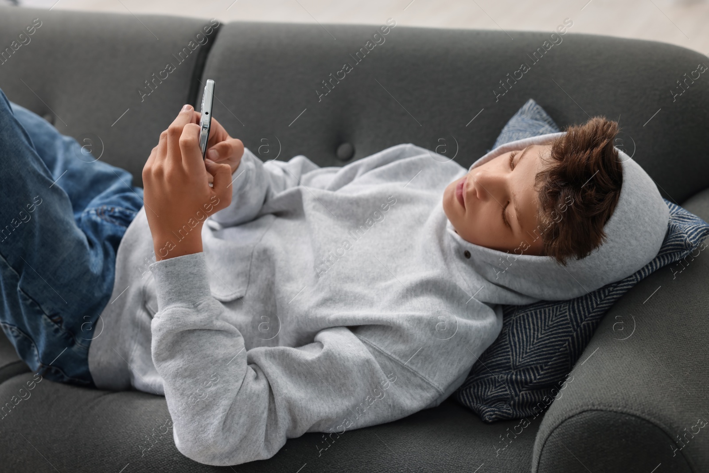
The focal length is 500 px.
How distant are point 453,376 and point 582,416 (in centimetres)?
26

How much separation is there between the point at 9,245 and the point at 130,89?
0.65 m

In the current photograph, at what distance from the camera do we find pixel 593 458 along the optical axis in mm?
657

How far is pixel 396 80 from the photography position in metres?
1.25

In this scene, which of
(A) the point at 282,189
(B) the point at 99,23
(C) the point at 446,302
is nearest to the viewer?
(C) the point at 446,302

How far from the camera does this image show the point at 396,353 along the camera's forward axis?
2.82 feet

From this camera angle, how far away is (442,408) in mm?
951

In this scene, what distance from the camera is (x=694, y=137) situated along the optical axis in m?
1.07

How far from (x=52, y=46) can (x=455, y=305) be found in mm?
1301

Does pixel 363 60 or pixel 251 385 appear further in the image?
pixel 363 60

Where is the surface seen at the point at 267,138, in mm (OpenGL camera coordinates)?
(-227, 254, -1312)

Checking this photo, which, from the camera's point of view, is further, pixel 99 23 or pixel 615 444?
pixel 99 23

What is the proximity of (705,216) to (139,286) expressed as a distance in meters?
1.11

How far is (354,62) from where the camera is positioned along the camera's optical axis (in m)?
1.28

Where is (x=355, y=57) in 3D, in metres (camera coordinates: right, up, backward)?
(0.00, 0.46, -1.28)

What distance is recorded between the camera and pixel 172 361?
77cm

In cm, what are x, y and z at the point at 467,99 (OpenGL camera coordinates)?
(27, 33, -121)

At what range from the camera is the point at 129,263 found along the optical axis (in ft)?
3.30

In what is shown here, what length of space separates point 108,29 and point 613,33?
2.12m

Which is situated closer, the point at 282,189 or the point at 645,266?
the point at 645,266

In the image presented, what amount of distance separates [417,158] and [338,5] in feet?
6.25

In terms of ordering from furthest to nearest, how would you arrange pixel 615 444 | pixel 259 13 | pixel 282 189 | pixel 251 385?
pixel 259 13
pixel 282 189
pixel 251 385
pixel 615 444

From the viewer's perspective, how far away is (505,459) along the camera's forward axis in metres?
0.81
